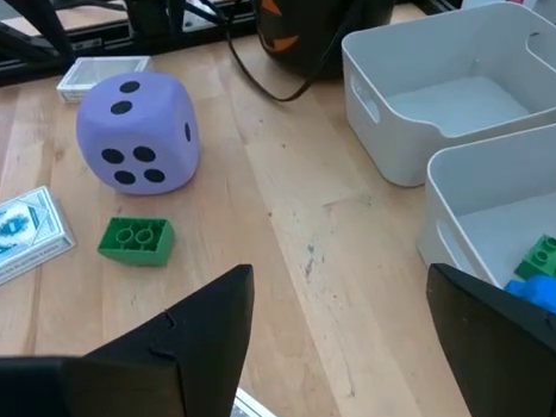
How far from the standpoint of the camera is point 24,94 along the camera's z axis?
0.476 m

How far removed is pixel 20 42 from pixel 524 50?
552 mm

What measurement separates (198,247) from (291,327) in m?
0.103

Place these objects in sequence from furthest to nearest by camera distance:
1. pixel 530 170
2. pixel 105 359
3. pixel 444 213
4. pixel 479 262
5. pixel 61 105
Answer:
1. pixel 61 105
2. pixel 530 170
3. pixel 444 213
4. pixel 479 262
5. pixel 105 359

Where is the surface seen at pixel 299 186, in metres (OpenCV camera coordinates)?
(0.020, -0.020, 0.350)

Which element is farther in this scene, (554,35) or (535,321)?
(554,35)

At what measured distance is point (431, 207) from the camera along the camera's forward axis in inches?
9.51

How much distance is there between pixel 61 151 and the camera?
40.8 centimetres

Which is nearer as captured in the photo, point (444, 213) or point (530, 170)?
point (444, 213)

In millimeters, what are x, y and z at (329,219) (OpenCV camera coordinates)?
(44, 10, 324)

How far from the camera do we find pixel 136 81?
33.1 cm

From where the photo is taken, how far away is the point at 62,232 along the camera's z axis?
31.8 centimetres

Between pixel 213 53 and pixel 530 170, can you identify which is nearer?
pixel 530 170

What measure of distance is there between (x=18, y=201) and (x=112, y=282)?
119 millimetres

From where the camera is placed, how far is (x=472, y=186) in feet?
0.923

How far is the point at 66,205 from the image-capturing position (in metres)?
0.361

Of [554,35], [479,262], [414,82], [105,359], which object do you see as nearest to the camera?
[105,359]

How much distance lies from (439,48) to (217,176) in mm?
264

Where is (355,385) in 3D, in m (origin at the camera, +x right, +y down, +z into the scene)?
(0.050, 0.113, 0.241)

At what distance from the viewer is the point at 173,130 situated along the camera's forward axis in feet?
1.011

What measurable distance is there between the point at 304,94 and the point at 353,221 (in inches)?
7.17

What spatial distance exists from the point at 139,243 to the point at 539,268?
292 millimetres

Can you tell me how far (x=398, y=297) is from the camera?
0.275 m
